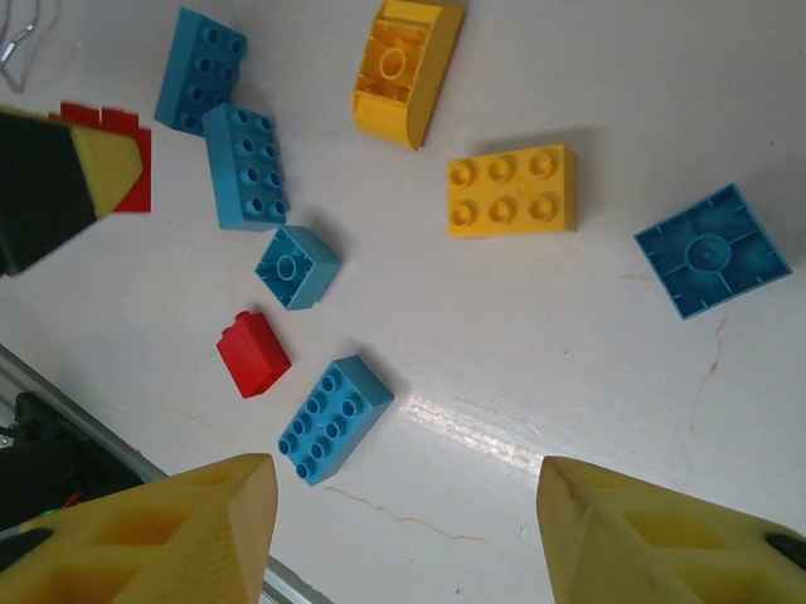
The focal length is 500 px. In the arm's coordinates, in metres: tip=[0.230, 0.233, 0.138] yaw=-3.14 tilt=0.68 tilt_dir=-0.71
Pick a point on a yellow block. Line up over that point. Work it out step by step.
Yellow block: at (412, 34)
Where the gripper would land: (567, 373)
Error right in the image ≈ -0.061 m
Error up in the image ≈ 0.141 m
Image right, in the arm's axes = (cos(yaw), sin(yaw)) = (cos(-3.14), sin(-3.14)) = (-1.000, -0.002)
Image up, in the arm's axes = (-sin(yaw), cos(yaw)) = (0.002, -1.000)
Move = error right · image right + error up · image up = -0.061 · (-1.000, -0.002) + 0.141 · (0.002, -1.000) = (0.061, -0.141) m
Goal = tip + move = (0.230, 0.233) + (0.061, -0.141) = (0.291, 0.092) m
Distance to move = √(0.061² + (-0.141)²) = 0.154 m
Lined up to begin with (within 0.02 m)? 0.154 ≥ 0.02, so no
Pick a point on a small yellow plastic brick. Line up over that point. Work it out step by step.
Small yellow plastic brick: at (516, 191)
Where the gripper would land: (567, 373)
Error right in the image ≈ -0.015 m
Error up in the image ≈ 0.071 m
Image right, in the arm's axes = (cos(yaw), sin(yaw)) = (cos(-3.14), sin(-3.14)) = (-1.000, -0.002)
Image up, in the arm's axes = (-sin(yaw), cos(yaw)) = (0.002, -1.000)
Move = error right · image right + error up · image up = -0.015 · (-1.000, -0.002) + 0.071 · (0.002, -1.000) = (0.015, -0.071) m
Goal = tip + move = (0.230, 0.233) + (0.015, -0.071) = (0.245, 0.162) m
Distance to move = √(0.015² + (-0.071)²) = 0.073 m
Lined up to begin with (within 0.02 m)? 0.073 ≥ 0.02, so no
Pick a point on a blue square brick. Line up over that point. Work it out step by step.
Blue square brick: at (712, 252)
Where the gripper would land: (567, 373)
Error right in the image ≈ 0.049 m
Error up in the image ≈ 0.047 m
Image right, in the arm's axes = (cos(yaw), sin(yaw)) = (cos(-3.14), sin(-3.14)) = (-1.000, -0.002)
Image up, in the arm's axes = (-sin(yaw), cos(yaw)) = (0.002, -1.000)
Move = error right · image right + error up · image up = 0.049 · (-1.000, -0.002) + 0.047 · (0.002, -1.000) = (-0.049, -0.047) m
Goal = tip + move = (0.230, 0.233) + (-0.049, -0.047) = (0.181, 0.186) m
Distance to move = √((-0.049)² + (-0.047)²) = 0.068 m
Lined up to begin with (within 0.02 m)? 0.068 ≥ 0.02, so no
